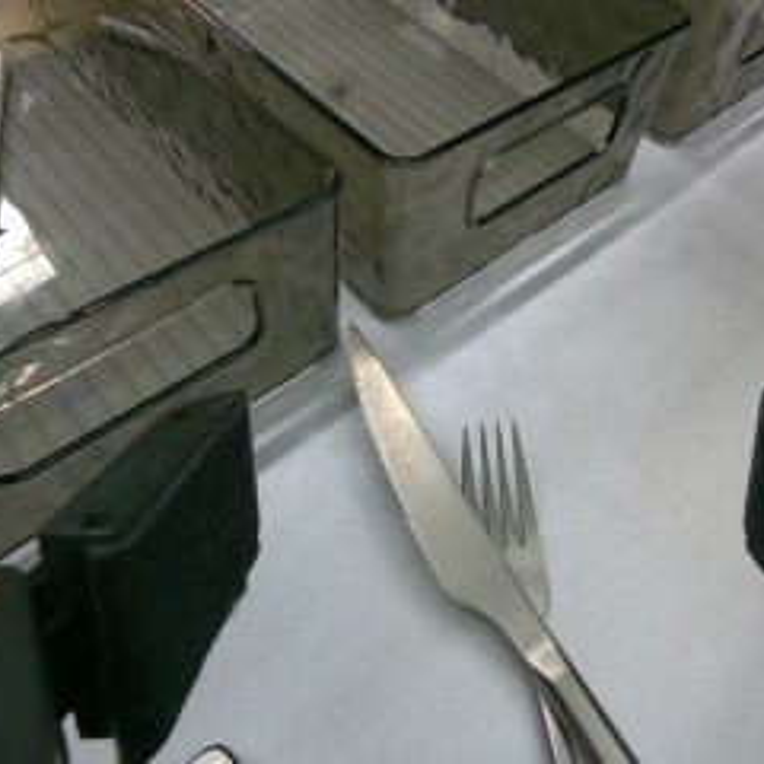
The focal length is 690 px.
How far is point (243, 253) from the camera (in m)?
0.18
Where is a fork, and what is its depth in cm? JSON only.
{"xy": [501, 504], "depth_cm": 22.7}
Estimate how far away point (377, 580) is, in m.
0.21
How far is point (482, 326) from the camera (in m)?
0.27
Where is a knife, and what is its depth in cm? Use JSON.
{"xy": [479, 584], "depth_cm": 20.0}
